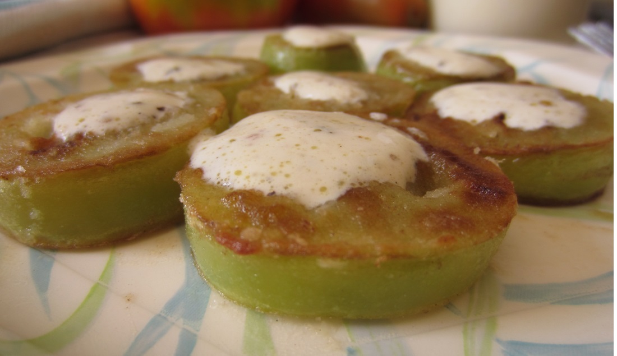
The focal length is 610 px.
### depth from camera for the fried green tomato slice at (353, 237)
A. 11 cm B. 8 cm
A. 11 cm

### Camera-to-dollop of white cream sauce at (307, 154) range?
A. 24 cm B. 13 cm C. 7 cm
B. 13 cm

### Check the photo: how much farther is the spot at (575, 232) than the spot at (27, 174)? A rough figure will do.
2 cm.

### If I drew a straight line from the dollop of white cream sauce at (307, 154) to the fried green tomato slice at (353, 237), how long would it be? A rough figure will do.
2 cm.

